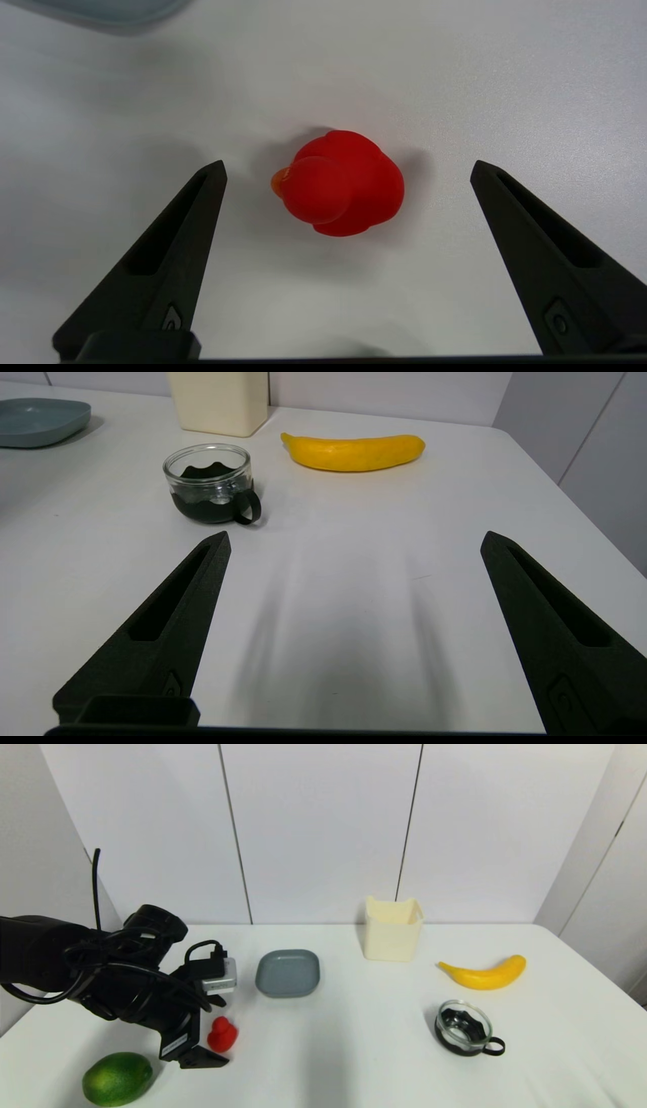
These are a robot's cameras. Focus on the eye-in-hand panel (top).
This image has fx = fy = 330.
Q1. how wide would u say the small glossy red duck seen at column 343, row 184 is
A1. 4.6cm

